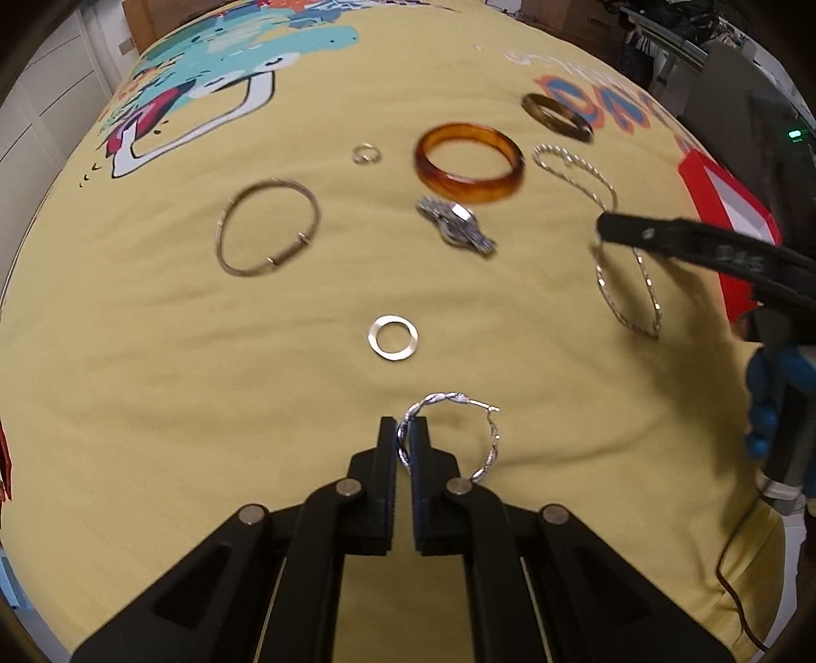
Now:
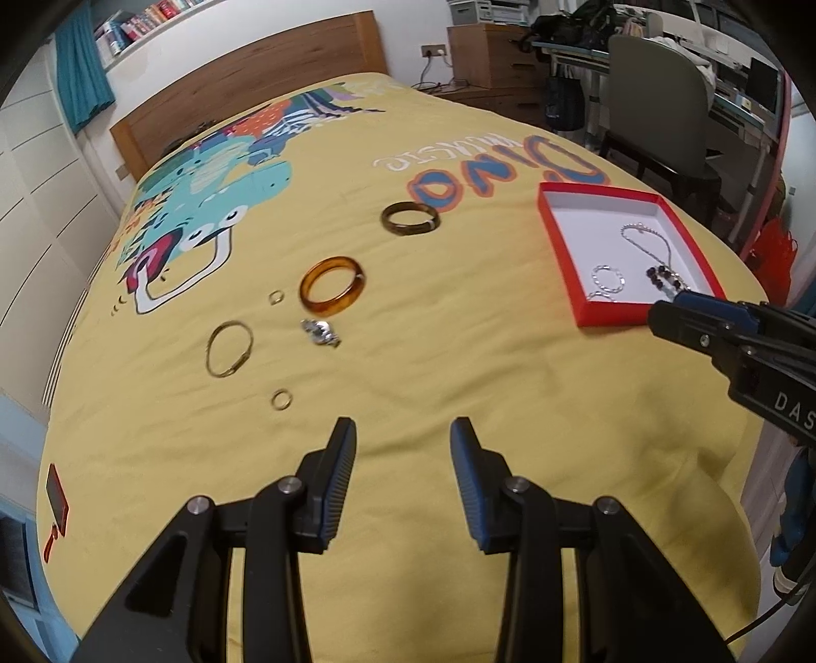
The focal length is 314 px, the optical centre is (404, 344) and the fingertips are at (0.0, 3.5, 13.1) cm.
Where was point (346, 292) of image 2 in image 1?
[502, 176]
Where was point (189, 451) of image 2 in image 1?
[177, 418]
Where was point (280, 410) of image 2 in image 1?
[393, 362]
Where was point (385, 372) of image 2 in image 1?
[586, 323]
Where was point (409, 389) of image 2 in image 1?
[615, 359]
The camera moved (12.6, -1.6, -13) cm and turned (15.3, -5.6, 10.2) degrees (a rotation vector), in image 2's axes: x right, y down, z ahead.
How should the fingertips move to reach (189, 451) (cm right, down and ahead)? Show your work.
Same point in image 1: (177, 418)
Lens distortion: too large to triangulate
Estimated depth ≈ 25.6 cm
Right of the camera ≈ -22.3 cm
Down from the camera ≈ 11.1 cm
Offset = (right, down, depth) - fingertips = (-22.3, 11.1, 25.6) - (0.0, 3.5, 13.1) = (-22.3, 7.6, 12.5) cm
Between the fingers? no
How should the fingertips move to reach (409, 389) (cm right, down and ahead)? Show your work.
Same point in image 1: (615, 359)
Lens distortion: too large to triangulate
Estimated depth ≈ 25.6 cm
Right of the camera = (x - centre x) · depth / focal length = (409 - 404) · 25.6 / 314 = 0.4 cm
Down from the camera = (y - centre y) · depth / focal length = (389 - 344) · 25.6 / 314 = 3.7 cm
Offset = (right, down, depth) - fingertips = (0.4, 3.7, 25.6) - (0.0, 3.5, 13.1) = (0.4, 0.2, 12.5) cm
Between the fingers? no
